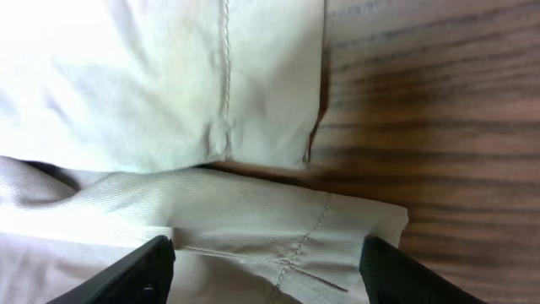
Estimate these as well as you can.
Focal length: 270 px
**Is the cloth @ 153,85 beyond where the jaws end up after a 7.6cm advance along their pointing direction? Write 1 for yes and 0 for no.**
0

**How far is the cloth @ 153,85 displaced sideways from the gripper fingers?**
4cm to the left

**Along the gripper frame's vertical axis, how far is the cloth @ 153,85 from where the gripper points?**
5cm up

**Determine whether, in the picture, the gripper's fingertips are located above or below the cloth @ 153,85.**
below

